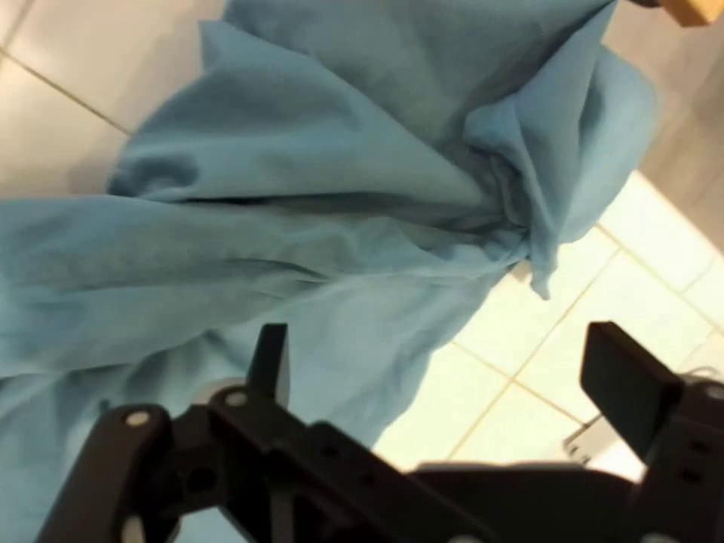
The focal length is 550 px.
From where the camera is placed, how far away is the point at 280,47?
236 millimetres

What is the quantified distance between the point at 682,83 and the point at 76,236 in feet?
4.992

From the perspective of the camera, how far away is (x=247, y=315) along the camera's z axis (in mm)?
269

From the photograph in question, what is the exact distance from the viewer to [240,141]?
9.42 inches

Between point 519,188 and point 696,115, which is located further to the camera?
point 696,115

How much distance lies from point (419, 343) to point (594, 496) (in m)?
0.237

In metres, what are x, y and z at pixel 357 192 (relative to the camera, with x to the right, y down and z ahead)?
(-0.002, -0.039, 0.273)

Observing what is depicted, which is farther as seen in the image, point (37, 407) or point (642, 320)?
point (642, 320)

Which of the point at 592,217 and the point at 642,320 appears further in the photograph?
the point at 642,320

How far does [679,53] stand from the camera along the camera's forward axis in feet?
4.443

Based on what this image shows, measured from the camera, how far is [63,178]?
258 millimetres

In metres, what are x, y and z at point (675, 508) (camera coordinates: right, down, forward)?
(0.043, 0.033, 0.078)

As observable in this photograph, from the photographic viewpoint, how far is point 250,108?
0.791 ft

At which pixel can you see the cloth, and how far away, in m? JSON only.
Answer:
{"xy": [317, 166], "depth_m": 0.246}

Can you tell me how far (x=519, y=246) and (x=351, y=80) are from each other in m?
0.126

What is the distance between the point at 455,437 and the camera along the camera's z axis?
393 mm

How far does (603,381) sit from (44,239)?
0.734ft

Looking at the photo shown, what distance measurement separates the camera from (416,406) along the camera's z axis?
374 millimetres
